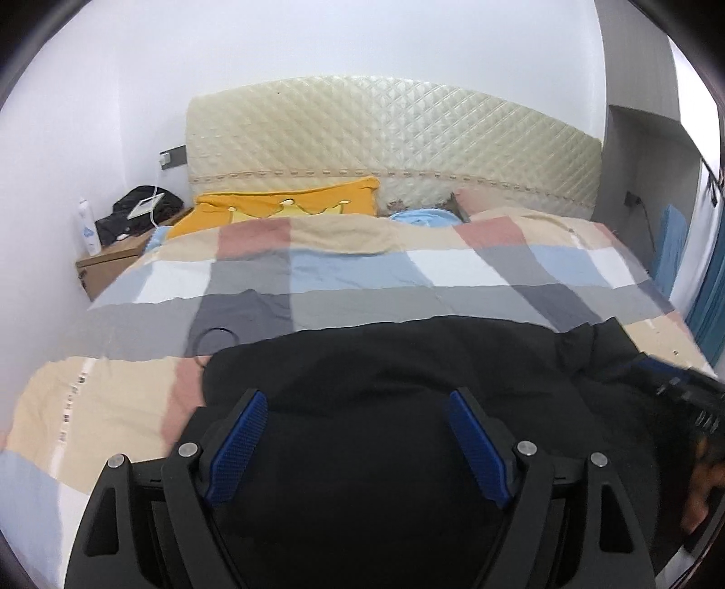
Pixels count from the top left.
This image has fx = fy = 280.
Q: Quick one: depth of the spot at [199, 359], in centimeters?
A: Around 33.9 centimeters.
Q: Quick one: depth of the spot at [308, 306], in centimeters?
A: Around 45.4 centimeters.
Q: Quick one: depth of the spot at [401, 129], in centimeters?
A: Around 77.5 centimeters.
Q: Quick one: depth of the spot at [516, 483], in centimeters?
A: Around 5.9 centimeters.
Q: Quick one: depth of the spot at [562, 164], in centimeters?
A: Around 78.7 centimeters.
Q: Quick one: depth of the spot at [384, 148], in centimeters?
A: Around 80.8 centimeters.
